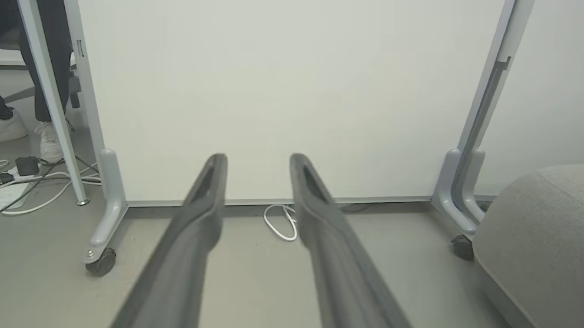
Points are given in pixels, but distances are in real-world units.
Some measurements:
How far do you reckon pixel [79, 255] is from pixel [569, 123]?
The distance is about 1.421 m.
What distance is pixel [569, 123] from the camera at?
Close to 0.875 m.
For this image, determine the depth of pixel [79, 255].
Looks like 0.706 m.
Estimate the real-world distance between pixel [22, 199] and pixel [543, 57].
1.586 m
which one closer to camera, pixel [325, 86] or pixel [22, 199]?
Going with pixel [325, 86].
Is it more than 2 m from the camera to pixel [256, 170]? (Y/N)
N
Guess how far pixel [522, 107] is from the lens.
0.824 m or so.
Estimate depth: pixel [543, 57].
Close to 0.758 m.
